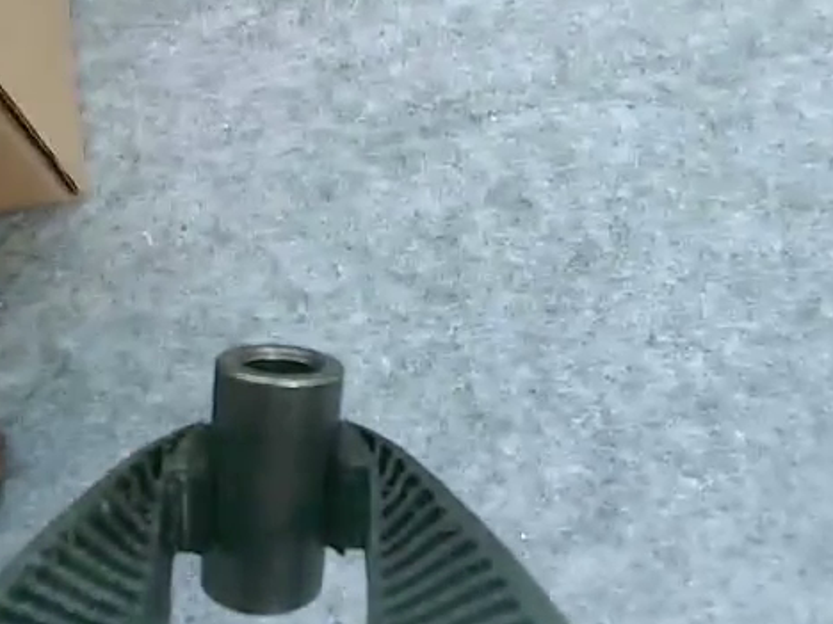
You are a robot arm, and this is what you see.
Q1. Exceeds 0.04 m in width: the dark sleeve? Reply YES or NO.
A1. NO

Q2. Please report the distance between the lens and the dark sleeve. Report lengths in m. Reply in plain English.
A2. The depth is 0.114 m.

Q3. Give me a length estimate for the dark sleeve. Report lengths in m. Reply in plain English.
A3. My estimate is 0.040 m.

